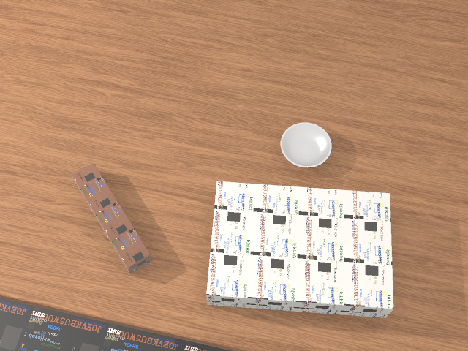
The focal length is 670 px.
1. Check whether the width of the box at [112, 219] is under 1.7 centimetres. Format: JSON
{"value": false}
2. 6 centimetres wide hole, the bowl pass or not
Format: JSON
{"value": false}
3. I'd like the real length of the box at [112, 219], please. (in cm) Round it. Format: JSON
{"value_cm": 21}
